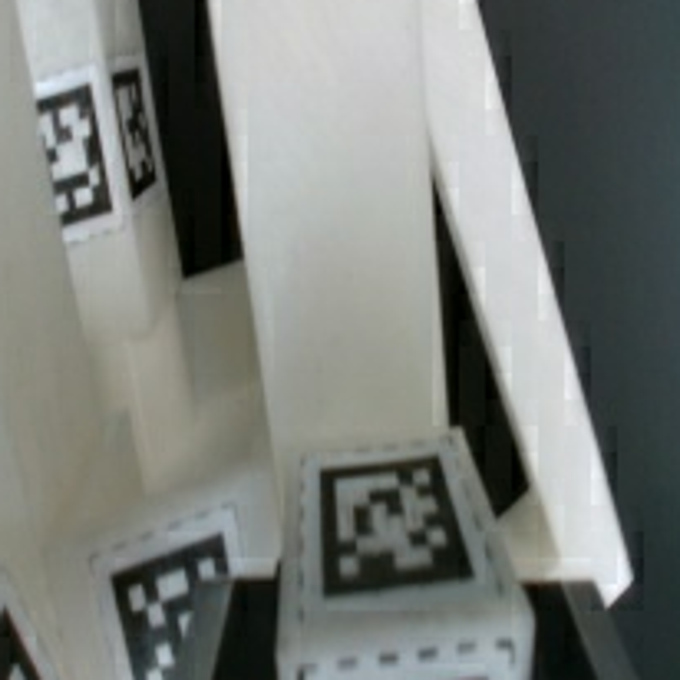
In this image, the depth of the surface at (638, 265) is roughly 18.8 centimeters.
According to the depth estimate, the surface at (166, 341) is 16.0 centimeters from the camera.
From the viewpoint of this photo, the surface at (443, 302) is 18.9 centimeters away.
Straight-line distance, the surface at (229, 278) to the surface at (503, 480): 11.2 centimeters.
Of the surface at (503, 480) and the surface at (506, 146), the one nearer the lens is the surface at (506, 146).
